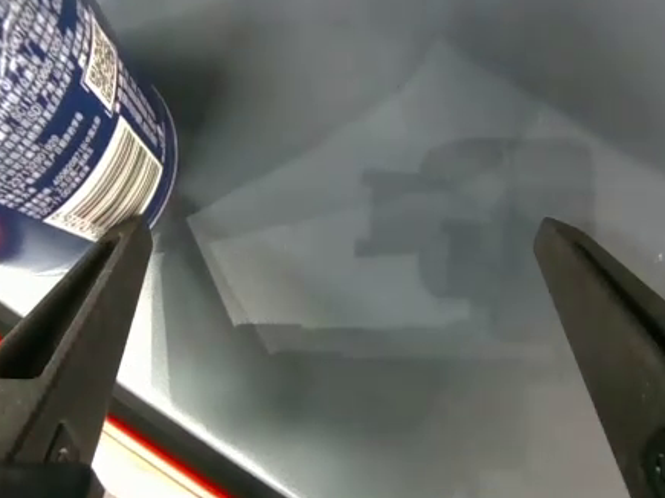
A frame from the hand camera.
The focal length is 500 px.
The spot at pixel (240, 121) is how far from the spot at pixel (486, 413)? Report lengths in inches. 4.3
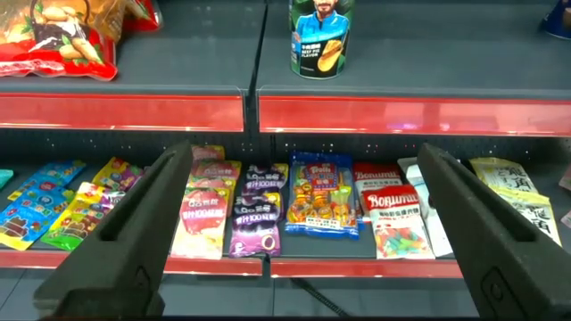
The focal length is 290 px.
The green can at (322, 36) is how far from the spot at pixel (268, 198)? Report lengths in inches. 17.5
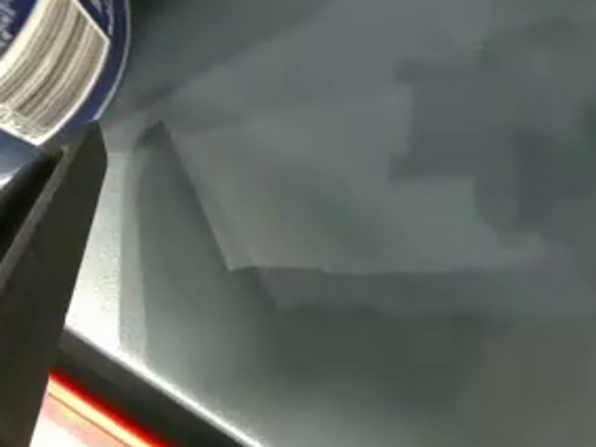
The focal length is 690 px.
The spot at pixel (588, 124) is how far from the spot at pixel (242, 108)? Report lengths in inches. 3.0
